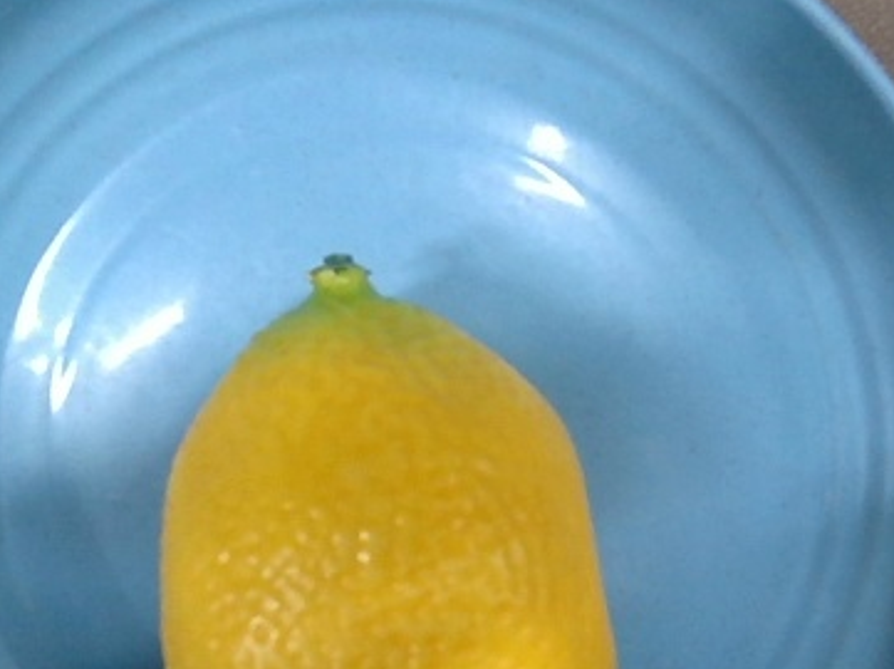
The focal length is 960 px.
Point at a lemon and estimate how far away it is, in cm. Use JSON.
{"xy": [392, 640], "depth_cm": 10.5}
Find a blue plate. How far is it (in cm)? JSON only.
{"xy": [451, 53], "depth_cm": 14.5}
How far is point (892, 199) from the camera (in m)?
0.137
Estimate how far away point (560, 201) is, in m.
0.151
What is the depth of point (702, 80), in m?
0.141
